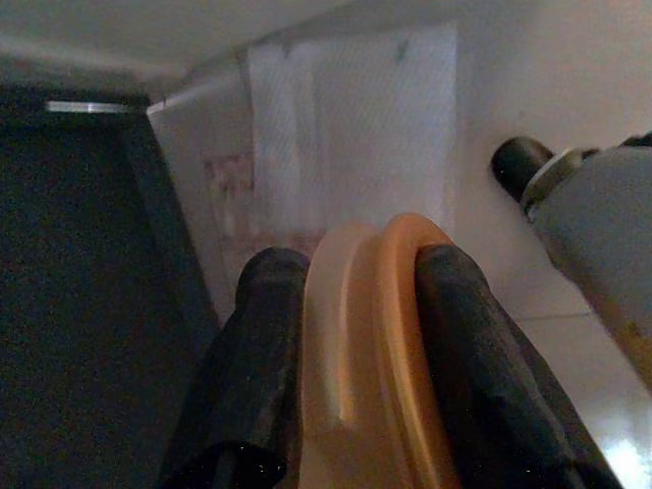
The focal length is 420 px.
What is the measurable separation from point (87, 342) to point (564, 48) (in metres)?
0.696

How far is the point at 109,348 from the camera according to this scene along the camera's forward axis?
565 millimetres

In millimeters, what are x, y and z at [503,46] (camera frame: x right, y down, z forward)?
(212, -242, 505)

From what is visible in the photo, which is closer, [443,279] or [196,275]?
[443,279]

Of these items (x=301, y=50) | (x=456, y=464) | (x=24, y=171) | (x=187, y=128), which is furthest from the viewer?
(x=187, y=128)

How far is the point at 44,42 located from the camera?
1.455 feet

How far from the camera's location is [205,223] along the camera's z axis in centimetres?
72.2

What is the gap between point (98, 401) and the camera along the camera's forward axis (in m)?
0.538

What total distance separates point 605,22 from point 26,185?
0.704 m

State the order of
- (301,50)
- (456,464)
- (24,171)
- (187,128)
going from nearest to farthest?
(456,464) → (24,171) → (301,50) → (187,128)

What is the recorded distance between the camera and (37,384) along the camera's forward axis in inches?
18.57

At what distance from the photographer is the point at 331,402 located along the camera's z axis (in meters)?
0.064

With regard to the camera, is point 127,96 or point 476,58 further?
point 127,96

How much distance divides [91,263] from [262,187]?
265mm

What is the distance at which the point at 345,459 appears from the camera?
0.065m

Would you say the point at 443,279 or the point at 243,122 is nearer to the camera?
the point at 443,279

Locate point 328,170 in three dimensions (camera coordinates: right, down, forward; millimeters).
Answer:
(-3, -108, 613)

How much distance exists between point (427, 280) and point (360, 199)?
54.2 centimetres

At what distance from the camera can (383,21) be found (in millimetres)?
534

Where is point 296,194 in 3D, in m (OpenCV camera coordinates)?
(-0.052, -0.077, 0.642)

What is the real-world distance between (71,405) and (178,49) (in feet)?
1.580

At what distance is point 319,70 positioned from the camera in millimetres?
576

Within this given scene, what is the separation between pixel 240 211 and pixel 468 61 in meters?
0.404
